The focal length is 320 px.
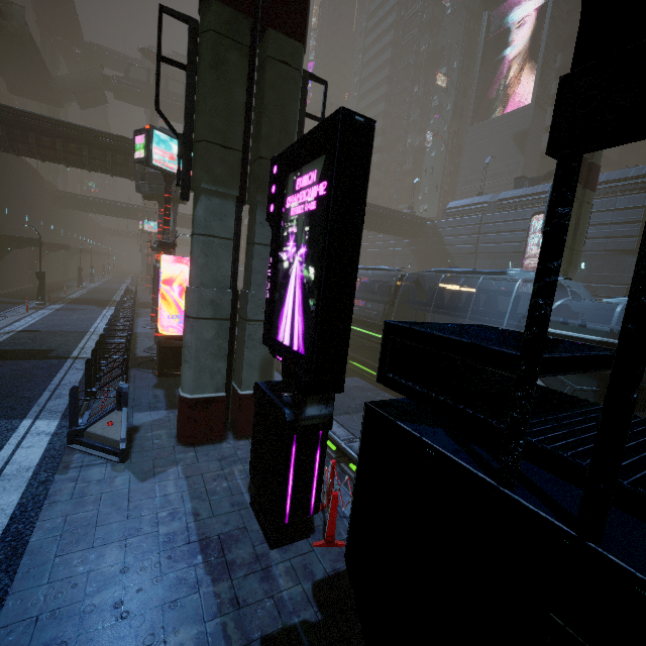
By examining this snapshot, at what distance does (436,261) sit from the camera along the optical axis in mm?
35938

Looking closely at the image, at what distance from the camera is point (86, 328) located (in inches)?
711

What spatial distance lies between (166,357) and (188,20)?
30.9ft

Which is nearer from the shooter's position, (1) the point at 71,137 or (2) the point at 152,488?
(2) the point at 152,488

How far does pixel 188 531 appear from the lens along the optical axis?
5.05 metres

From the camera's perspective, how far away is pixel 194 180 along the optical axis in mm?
6660

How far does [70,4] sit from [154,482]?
76.5m

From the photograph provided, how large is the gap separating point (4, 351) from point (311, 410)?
1481 centimetres

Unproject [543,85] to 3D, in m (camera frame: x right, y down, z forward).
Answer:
(26.03, -28.06, 38.12)

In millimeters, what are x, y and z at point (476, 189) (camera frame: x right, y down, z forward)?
(20984, -18232, 44031)

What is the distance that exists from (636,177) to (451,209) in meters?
15.1

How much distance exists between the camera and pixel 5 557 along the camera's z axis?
4305 mm

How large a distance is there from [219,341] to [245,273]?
70.4 inches

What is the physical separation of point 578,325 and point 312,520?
1055 cm

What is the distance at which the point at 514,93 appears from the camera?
5159cm

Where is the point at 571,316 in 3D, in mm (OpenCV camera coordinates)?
(18764, -495, 24359)

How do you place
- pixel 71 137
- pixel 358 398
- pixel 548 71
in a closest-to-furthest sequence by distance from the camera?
pixel 358 398 < pixel 71 137 < pixel 548 71

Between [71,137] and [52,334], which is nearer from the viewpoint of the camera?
[52,334]

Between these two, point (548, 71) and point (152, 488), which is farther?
point (548, 71)

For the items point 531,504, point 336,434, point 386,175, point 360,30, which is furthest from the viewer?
point 360,30

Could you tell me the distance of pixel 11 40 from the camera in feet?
116

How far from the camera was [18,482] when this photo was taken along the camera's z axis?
5.69 metres

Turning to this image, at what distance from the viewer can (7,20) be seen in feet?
95.5
